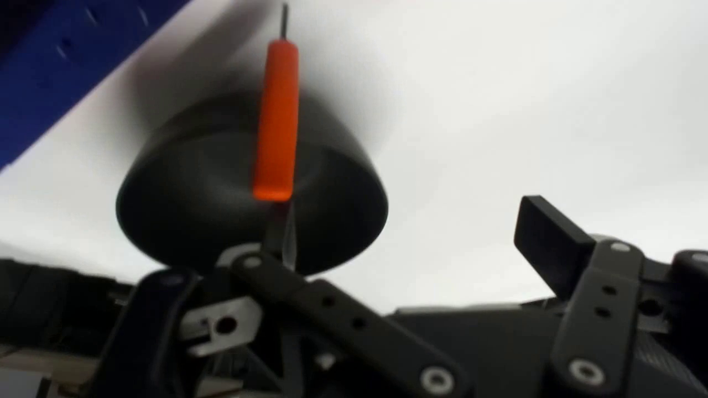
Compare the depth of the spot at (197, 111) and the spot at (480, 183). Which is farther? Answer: spot at (480, 183)
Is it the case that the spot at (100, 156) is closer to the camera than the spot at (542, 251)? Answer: no
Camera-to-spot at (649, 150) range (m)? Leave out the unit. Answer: 0.34
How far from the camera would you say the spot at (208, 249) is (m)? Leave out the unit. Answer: 0.31
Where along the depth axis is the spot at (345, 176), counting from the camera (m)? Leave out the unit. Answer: 0.30
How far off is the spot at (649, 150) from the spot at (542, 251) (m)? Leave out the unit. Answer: 0.28
